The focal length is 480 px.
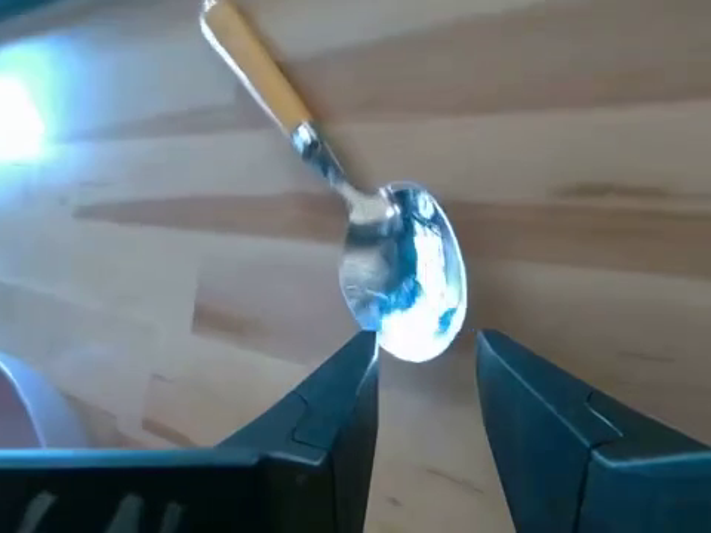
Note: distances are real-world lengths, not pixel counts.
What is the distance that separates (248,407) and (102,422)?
101 millimetres

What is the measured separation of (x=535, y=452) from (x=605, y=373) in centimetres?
6.1

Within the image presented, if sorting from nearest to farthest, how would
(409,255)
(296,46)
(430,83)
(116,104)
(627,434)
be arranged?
(627,434) → (409,255) → (430,83) → (296,46) → (116,104)

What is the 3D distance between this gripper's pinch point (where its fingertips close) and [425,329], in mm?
23

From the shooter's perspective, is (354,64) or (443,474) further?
(354,64)

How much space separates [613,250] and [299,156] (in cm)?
11.6

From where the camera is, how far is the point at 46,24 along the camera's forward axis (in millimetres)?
331

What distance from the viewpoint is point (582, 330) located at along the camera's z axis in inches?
4.91

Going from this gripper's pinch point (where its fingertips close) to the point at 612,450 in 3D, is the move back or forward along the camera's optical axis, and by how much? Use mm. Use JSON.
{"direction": "back", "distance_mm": 52}

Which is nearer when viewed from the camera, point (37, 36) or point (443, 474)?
point (443, 474)

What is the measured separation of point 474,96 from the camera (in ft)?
0.493

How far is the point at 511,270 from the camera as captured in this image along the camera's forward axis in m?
0.137

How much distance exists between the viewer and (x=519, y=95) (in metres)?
0.142

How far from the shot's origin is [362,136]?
17.3cm

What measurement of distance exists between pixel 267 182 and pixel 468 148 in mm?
86

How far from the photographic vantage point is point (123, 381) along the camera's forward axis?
9.37 inches

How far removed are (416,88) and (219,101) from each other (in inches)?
3.99

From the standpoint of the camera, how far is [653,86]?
121mm

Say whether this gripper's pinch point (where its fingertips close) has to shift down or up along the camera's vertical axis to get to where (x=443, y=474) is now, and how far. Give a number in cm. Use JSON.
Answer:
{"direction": "down", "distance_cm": 4.4}

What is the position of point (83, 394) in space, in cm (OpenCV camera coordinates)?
(-14.0, 6.6, 25.6)

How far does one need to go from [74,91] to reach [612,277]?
0.314m

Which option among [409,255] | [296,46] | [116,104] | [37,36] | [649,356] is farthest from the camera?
[37,36]

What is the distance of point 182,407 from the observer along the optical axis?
212mm

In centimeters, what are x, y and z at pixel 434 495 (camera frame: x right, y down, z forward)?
(2.4, 6.9, 14.3)

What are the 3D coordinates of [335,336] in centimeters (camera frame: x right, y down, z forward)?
(-0.7, 2.5, 17.0)

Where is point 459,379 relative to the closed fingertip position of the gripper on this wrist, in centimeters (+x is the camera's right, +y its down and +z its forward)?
(1.4, 1.6, 3.5)

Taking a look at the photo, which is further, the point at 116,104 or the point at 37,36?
the point at 37,36
